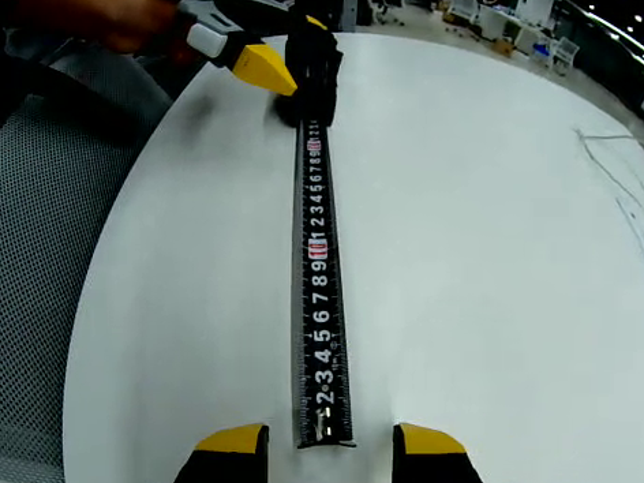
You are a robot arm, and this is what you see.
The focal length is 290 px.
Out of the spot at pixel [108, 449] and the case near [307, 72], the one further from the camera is the case near [307, 72].
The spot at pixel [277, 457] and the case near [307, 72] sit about 280 mm from each other.
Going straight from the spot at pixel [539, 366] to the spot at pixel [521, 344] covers 21 mm.
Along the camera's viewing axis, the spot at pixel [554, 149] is 263 mm out.
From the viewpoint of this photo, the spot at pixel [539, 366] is 131 mm away.
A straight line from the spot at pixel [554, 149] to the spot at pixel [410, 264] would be 287 mm long.
